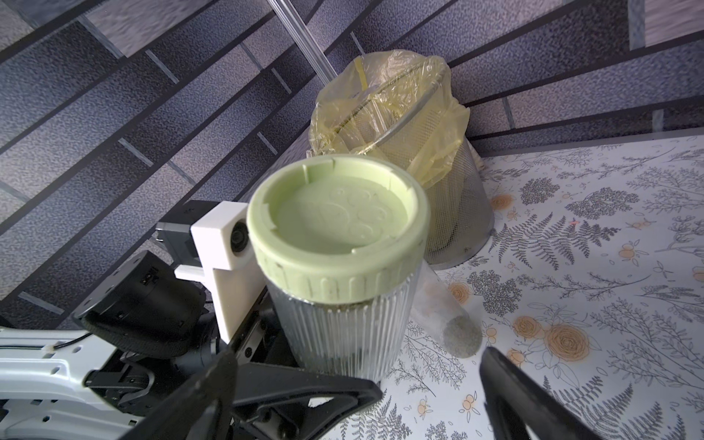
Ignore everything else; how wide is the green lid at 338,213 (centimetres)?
7.1
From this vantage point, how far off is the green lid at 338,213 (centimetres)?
11.5
